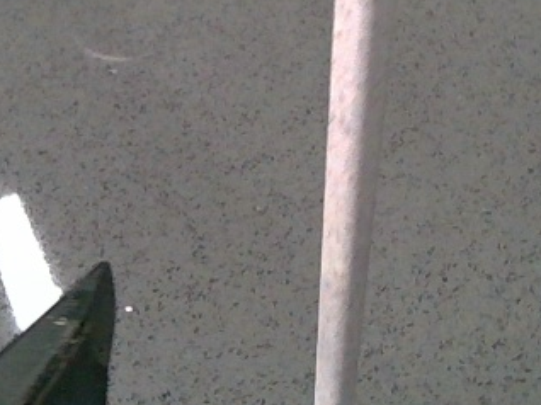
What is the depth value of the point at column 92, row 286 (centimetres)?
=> 9.5
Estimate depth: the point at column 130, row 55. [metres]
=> 0.458
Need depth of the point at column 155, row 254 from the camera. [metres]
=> 0.340
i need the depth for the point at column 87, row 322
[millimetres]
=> 90
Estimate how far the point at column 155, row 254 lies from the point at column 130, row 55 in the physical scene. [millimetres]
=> 177
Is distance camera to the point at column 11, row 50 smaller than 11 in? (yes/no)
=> no
